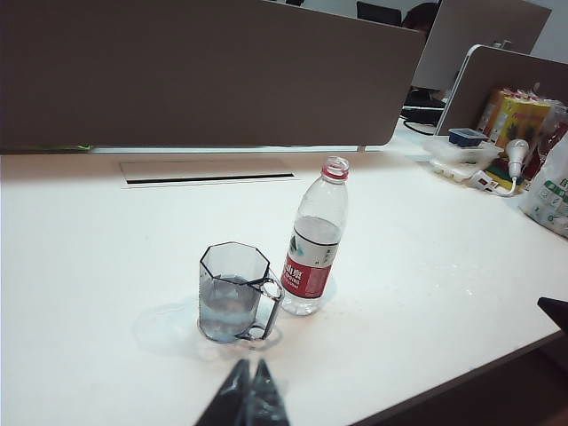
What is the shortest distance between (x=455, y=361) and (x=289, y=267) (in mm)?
263

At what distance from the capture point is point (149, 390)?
0.429 meters

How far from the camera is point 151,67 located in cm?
80.1

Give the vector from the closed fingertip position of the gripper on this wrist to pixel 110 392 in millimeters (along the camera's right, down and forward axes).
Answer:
(-177, 146, 322)

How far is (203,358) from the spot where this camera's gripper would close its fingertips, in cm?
41.4

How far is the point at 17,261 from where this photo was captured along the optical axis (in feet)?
1.799

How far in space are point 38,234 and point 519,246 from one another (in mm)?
936

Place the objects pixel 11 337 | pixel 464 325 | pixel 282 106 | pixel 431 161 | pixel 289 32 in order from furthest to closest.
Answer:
pixel 431 161 > pixel 282 106 > pixel 289 32 > pixel 464 325 > pixel 11 337

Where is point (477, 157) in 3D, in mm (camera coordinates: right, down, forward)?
(539, -164, 1171)

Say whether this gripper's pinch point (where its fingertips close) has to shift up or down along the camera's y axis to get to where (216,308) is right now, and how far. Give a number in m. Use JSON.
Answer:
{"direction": "down", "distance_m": 0.073}

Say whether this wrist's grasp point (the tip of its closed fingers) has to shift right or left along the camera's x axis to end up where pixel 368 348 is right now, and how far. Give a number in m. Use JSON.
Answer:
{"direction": "right", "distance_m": 0.113}

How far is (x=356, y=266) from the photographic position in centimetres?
70.2

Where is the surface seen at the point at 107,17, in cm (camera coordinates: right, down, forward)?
(-32.7, -35.0, 72.0)

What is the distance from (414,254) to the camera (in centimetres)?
77.8

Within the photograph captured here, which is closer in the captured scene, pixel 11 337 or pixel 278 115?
pixel 11 337

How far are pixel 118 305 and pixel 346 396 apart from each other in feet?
0.998

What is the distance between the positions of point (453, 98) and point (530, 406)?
96.7 centimetres

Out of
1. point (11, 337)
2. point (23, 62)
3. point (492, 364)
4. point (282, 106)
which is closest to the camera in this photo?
point (11, 337)

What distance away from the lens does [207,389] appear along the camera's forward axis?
443 millimetres

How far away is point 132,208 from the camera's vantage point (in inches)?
28.14

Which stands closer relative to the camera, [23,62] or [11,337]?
[11,337]

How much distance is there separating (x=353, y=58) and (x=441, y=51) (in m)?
0.621

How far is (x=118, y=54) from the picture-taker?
763 mm

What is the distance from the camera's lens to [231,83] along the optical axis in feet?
2.922

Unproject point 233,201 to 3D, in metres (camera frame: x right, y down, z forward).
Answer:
(-0.116, -0.024, 0.807)

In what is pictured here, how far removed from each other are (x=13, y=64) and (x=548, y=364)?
1678 millimetres

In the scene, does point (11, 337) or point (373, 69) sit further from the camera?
point (373, 69)
